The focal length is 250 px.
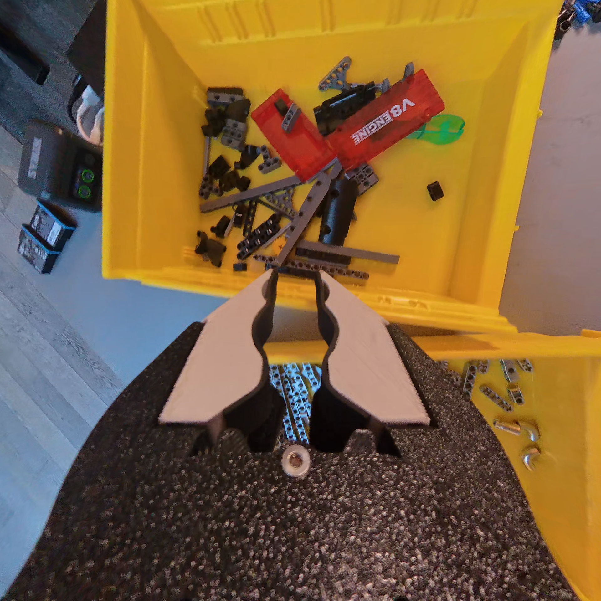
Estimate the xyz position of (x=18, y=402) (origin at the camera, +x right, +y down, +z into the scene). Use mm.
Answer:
(-1481, 536, 1327)

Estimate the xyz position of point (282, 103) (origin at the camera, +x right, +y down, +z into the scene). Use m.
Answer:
(-0.017, -0.188, 0.240)

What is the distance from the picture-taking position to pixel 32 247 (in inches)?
12.85

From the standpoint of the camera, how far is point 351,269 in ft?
0.817

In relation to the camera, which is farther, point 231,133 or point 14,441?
point 14,441

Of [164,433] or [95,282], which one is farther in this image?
[95,282]

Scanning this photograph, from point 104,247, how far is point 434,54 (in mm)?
296

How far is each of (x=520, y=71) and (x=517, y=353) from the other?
0.611 ft

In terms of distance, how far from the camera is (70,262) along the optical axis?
1.082ft

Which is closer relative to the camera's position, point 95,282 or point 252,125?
point 252,125

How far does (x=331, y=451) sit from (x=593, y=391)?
0.205 meters

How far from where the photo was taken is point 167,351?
8.3cm

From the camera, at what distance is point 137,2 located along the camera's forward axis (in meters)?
0.185

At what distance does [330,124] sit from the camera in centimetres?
23.5

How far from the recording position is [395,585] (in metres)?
0.038

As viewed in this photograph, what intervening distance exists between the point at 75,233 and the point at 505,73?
0.469m

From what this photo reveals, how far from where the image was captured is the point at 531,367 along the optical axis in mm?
217

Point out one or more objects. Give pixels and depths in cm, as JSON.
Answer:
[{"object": "long grey beam", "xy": [312, 208], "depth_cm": 23.9}, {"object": "yellow bin", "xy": [130, 162], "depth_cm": 20.0}]
